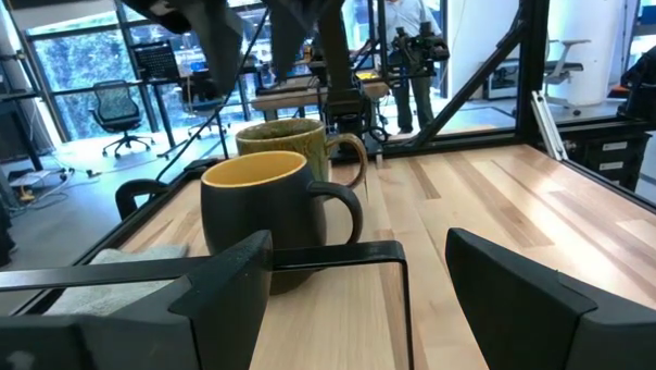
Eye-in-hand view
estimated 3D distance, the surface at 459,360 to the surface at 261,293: 25cm
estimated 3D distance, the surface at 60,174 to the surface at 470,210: 472cm
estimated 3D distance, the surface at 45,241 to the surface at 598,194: 349cm
